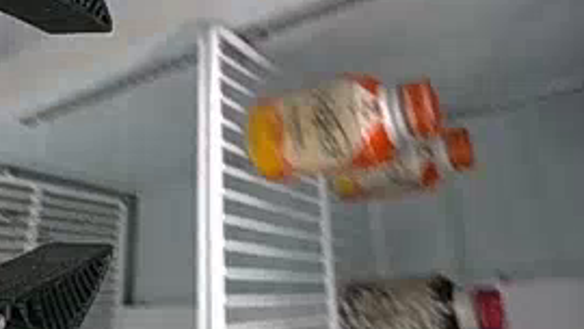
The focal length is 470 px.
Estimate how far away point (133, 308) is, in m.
0.73
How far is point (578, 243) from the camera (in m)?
0.48
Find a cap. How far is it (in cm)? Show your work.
Location: (420, 98)
Edge pixels: (416, 82), (427, 135)
Size in the image = √((427 - 416)² + (135 - 82)²) = 54 px
True size ≈ 3.4 cm
Distance = focal length · true size / size in the image = 470 · 3.4 / 54 = 29.6 cm
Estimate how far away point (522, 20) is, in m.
0.37
